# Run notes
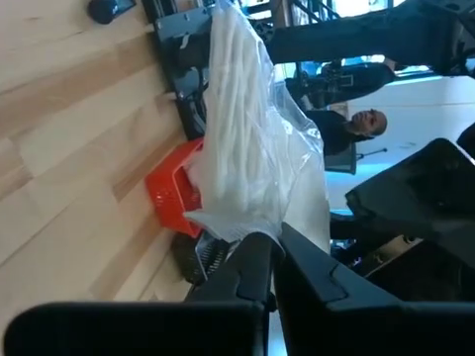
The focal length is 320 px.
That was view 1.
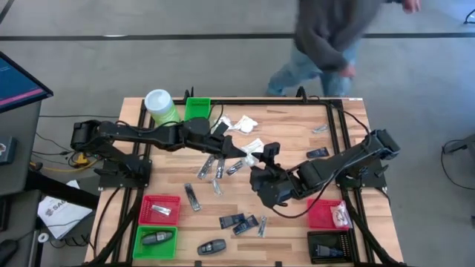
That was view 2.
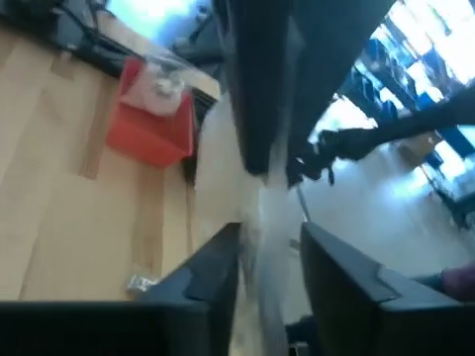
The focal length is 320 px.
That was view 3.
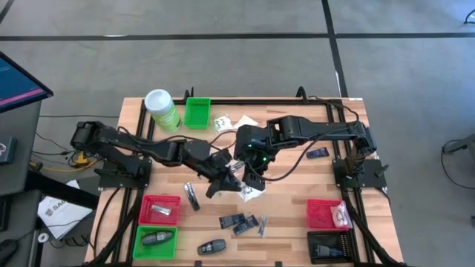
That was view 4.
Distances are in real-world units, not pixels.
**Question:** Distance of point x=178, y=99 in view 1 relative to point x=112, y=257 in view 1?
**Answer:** 285 mm.

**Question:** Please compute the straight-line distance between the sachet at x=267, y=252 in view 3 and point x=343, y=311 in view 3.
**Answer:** 28 mm.

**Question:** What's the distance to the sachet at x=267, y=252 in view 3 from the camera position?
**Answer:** 92 mm.

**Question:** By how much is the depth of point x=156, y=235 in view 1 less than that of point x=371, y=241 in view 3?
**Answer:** 2254 mm.

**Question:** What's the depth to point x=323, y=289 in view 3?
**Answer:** 82 mm.

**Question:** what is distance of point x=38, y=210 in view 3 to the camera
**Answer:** 321 mm.

